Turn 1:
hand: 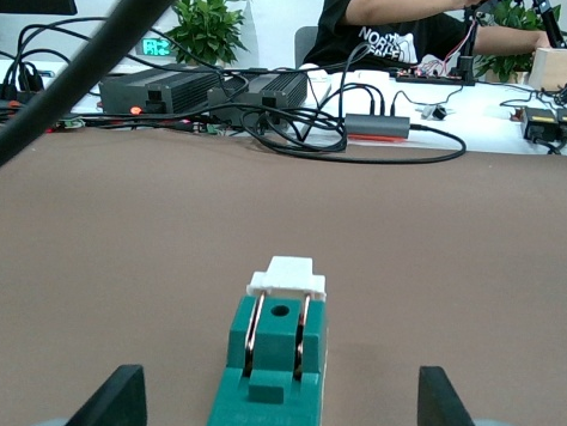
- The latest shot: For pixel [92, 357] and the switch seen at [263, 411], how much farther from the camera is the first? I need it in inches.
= 3.0
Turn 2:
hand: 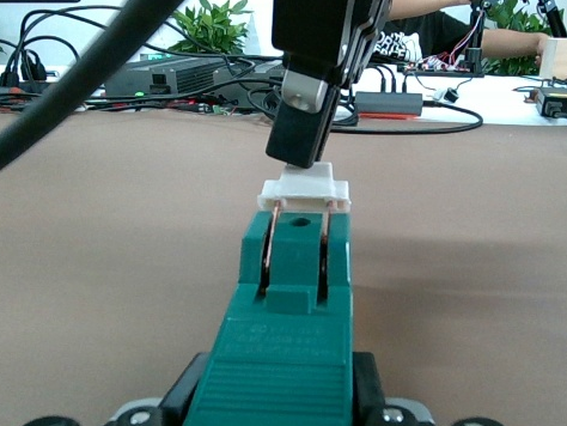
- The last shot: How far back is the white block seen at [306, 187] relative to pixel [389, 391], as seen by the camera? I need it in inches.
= 1.8
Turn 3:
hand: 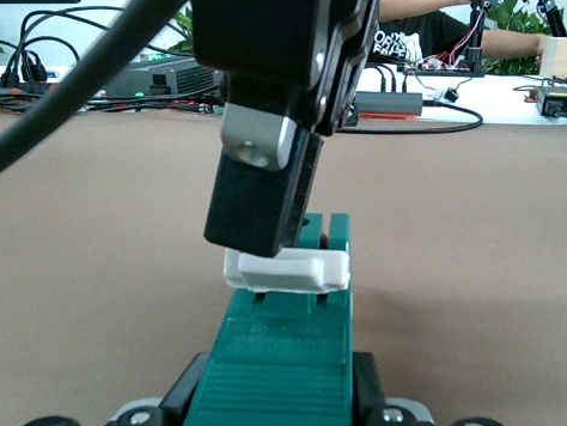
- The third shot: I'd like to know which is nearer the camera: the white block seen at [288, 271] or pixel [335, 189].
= white block seen at [288, 271]
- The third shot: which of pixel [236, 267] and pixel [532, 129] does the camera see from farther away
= pixel [532, 129]
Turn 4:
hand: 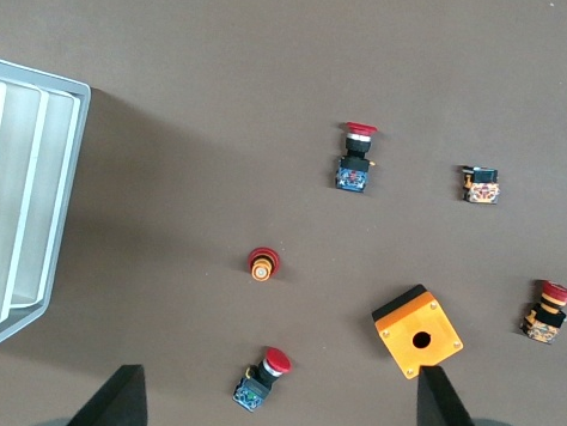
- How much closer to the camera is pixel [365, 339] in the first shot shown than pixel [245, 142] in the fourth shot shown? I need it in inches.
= 11.5
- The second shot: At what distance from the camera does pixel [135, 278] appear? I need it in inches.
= 9.7
